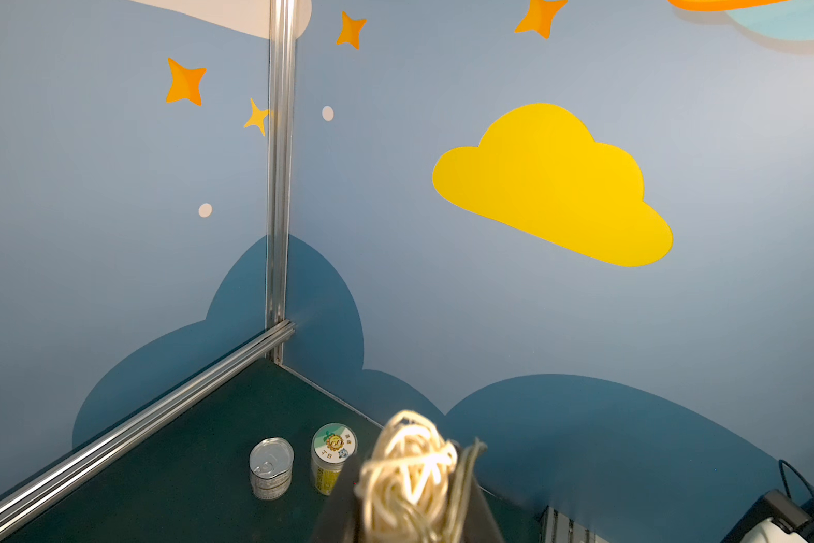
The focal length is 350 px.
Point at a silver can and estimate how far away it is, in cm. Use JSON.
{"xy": [272, 455], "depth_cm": 60.7}
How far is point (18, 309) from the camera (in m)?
0.431
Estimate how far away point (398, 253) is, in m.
0.661
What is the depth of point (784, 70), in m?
0.369
